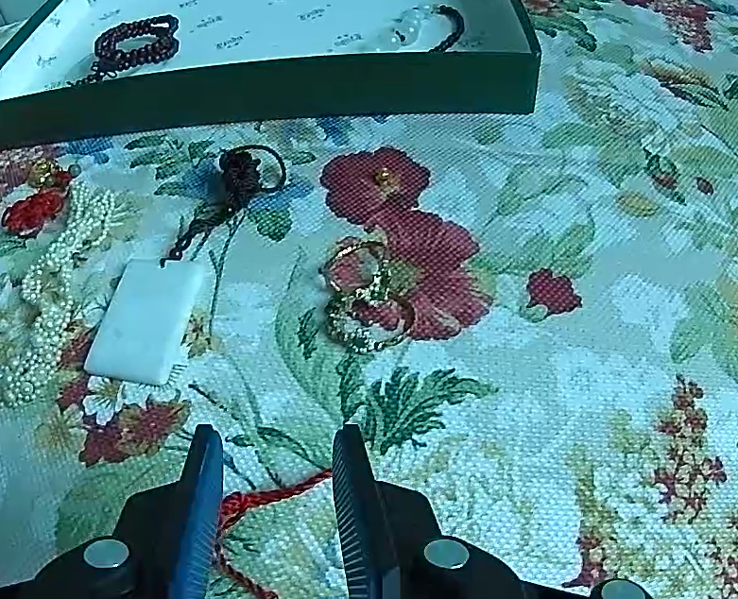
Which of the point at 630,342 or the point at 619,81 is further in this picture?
the point at 619,81

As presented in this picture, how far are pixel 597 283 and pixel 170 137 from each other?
219mm

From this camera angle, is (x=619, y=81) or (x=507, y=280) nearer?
(x=507, y=280)

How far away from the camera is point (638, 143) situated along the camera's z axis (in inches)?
10.34

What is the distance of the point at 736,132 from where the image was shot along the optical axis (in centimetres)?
27.0

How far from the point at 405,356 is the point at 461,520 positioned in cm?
6.0

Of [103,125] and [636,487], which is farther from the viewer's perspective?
[103,125]

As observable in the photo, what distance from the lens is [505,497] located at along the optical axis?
0.17 meters

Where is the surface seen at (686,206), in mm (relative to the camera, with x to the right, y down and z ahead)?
(147, -42, 237)

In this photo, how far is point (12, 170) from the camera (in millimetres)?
283

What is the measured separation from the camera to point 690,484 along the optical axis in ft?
0.54

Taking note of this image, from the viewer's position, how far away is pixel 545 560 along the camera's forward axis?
154 millimetres

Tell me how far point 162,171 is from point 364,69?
0.11 meters

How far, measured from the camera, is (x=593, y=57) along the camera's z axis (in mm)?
313

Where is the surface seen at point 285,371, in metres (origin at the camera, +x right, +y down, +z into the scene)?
(-0.028, 0.025, 0.198)

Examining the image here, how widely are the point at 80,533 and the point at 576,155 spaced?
25.8 centimetres

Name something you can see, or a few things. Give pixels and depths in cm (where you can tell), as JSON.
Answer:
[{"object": "red cord", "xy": [273, 495]}, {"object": "dark bead bracelet", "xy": [136, 39]}, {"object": "green tray", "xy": [278, 87], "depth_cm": 26.7}, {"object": "dark strand", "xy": [424, 30]}]

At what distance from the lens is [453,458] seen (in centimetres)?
17.6
